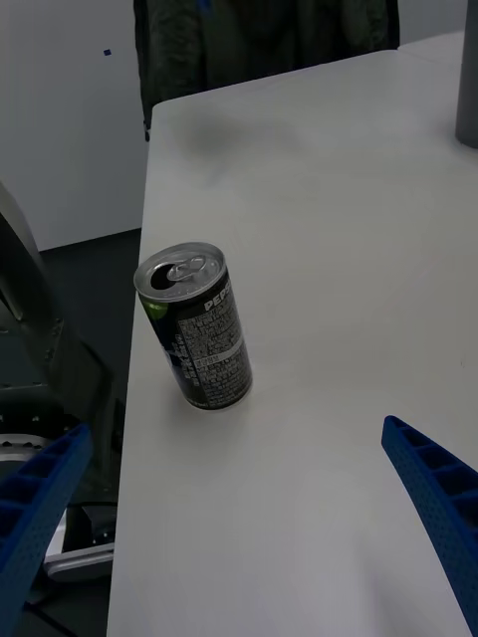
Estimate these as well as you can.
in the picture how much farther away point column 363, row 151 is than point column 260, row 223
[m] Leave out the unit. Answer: 0.098
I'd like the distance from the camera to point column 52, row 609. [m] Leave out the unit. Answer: 0.734
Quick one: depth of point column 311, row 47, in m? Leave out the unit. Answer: 0.984
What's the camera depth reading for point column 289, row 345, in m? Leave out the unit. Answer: 0.296
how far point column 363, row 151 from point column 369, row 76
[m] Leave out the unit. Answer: 0.388
